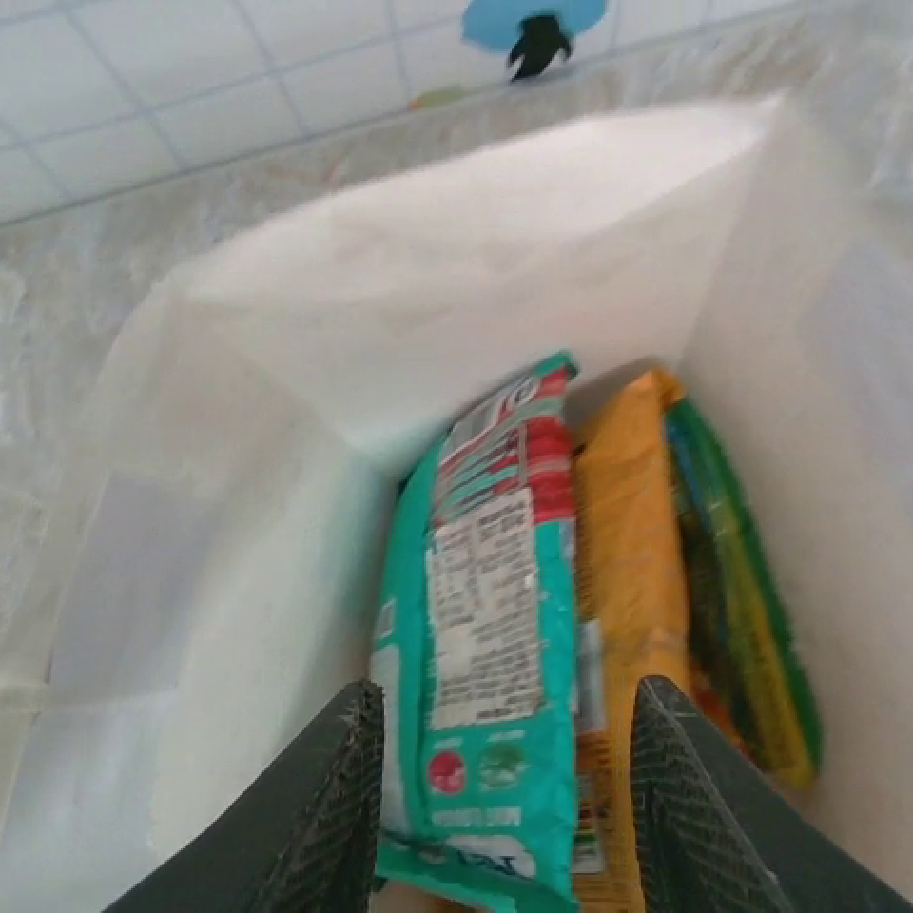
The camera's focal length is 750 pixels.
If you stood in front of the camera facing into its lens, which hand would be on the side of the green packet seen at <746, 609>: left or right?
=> left
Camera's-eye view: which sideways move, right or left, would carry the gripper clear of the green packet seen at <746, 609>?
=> left
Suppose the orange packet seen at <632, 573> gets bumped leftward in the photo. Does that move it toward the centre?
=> yes
